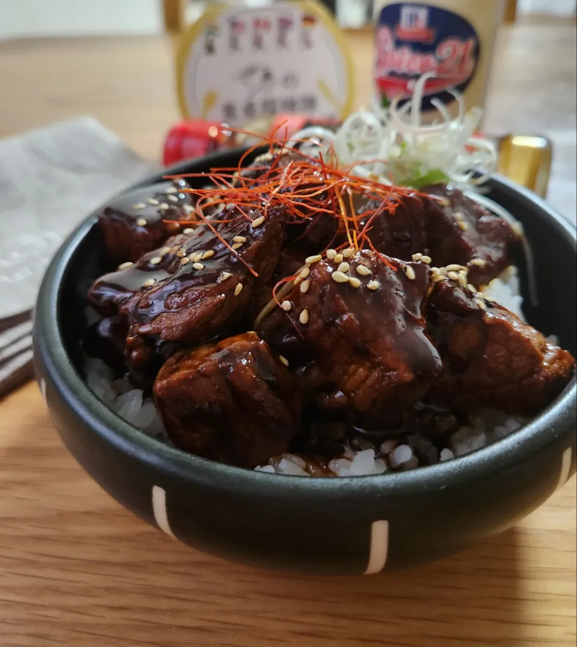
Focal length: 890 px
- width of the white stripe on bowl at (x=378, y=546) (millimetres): 4
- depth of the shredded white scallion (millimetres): 325
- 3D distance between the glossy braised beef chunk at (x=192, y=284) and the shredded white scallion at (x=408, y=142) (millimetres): 122
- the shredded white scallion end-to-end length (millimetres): 75
